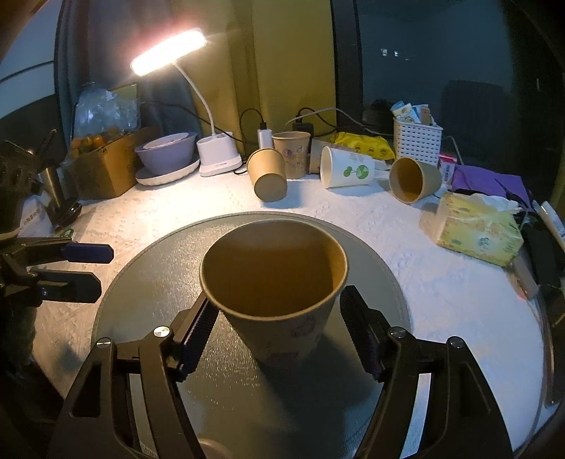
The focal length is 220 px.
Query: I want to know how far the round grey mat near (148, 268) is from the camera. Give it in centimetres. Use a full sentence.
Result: The range from the camera to the round grey mat near (148, 268) is 22.5 centimetres.
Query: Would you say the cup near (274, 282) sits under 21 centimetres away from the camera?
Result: Yes
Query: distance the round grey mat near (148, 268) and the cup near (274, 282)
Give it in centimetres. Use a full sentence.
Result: A string stretched from the round grey mat near (148, 268) to the cup near (274, 282) would measure 17.5 centimetres.
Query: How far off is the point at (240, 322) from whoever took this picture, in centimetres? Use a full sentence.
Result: The camera sees the point at (240, 322) at a depth of 8.1 centimetres.
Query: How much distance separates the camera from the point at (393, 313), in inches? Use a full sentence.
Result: Relative to the camera, the point at (393, 313) sits at a depth of 6.1 inches.
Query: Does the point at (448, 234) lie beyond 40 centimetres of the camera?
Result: No
